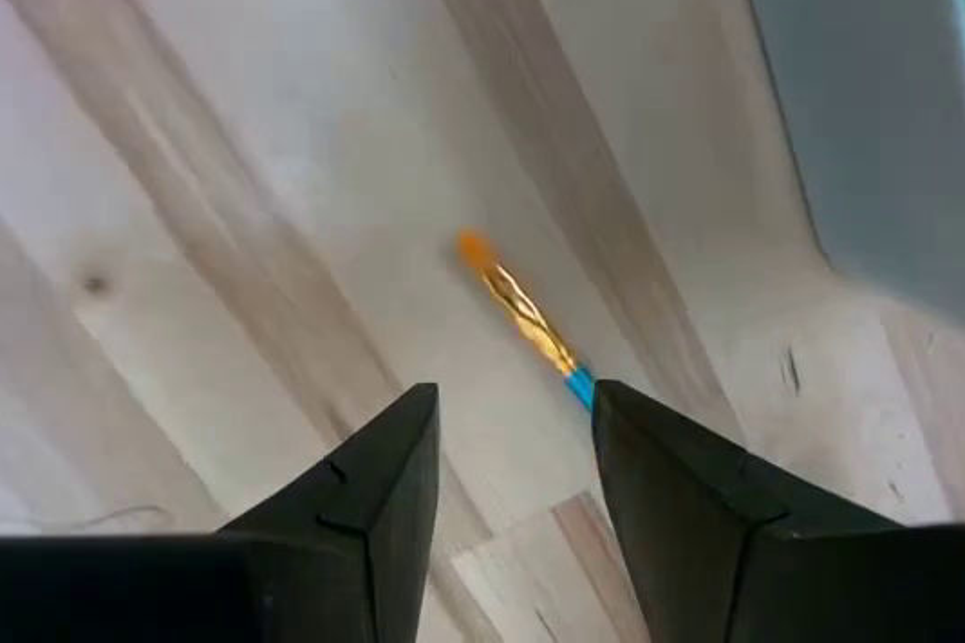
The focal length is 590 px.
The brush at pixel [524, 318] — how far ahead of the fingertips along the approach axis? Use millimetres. 41 millimetres.
